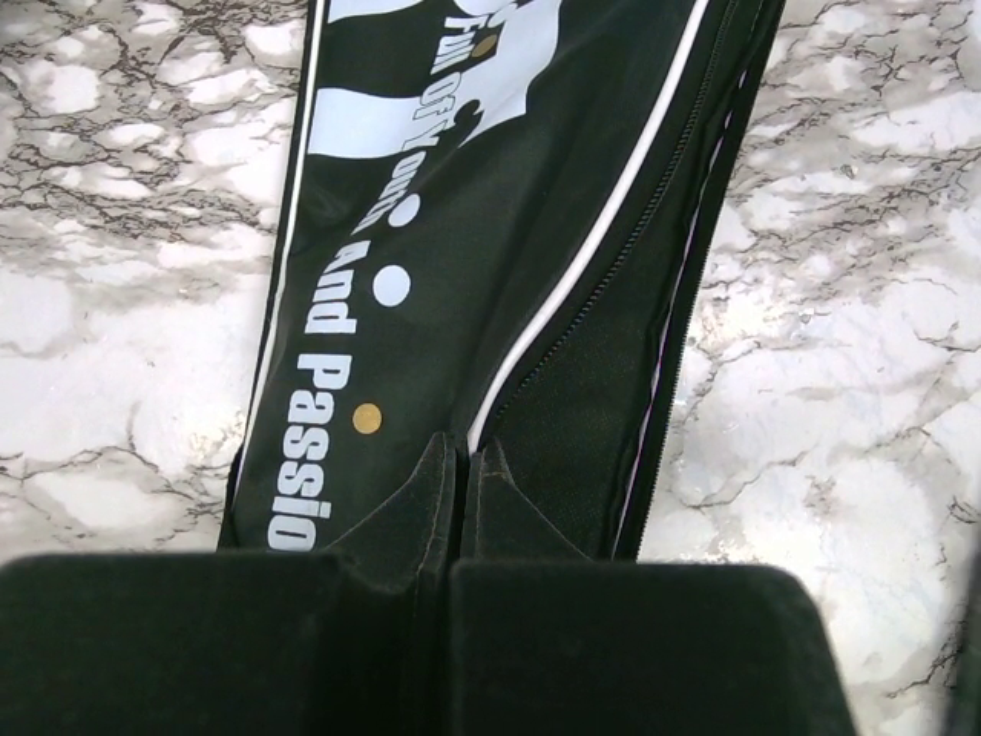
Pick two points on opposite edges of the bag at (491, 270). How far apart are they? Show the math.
Real size ≈ 17.0 cm
Endpoints: (280, 235), (692, 305)
Size in pixels = √((692 - 280)² + (305 - 235)²) = 418 px
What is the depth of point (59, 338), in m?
0.229
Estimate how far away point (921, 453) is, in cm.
24.6
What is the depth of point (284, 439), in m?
0.193
